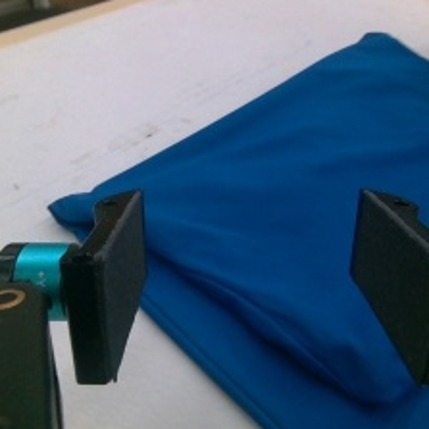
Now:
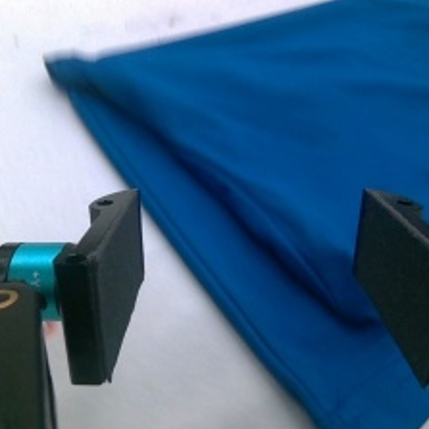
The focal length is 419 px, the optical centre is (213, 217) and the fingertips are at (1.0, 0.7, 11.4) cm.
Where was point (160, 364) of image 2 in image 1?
out of view
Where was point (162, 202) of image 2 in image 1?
[170, 315]
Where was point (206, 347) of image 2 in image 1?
out of view
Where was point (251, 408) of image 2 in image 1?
out of view
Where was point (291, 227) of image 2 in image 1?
[295, 325]
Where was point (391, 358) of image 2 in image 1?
out of view
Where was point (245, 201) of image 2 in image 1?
[251, 309]
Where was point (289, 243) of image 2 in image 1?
[298, 343]
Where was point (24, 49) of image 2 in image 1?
[25, 196]
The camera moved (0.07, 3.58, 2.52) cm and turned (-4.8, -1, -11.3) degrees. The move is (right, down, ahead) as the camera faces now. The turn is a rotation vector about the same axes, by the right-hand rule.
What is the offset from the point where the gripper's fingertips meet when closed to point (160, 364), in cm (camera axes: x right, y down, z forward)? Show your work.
Match in image 1: out of view, so can't triangulate
Depth ≈ 13.5 cm
Right of the camera = (x - centre x) * depth / focal length = (160 - 213) * 13.5 / 419 = -1.7 cm
Down from the camera = (y - centre y) * depth / focal length = (364 - 217) * 13.5 / 419 = 4.7 cm
Offset = (right, down, depth) - fingertips = (-1.7, 4.7, 13.5) - (1.0, 0.7, 11.4) = (-2.7, 4.0, 2.1) cm
Would closing now pinch that exact spot? no
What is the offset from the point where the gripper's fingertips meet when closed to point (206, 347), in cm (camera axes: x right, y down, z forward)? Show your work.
Match in image 1: out of view, so can't triangulate
Depth ≈ 14.1 cm
Right of the camera = (x - centre x) * depth / focal length = (206 - 213) * 14.1 / 419 = -0.2 cm
Down from the camera = (y - centre y) * depth / focal length = (347 - 217) * 14.1 / 419 = 4.4 cm
Offset = (right, down, depth) - fingertips = (-0.2, 4.4, 14.1) - (1.0, 0.7, 11.4) = (-1.2, 3.7, 2.7) cm
Would closing now pinch that exact spot? no
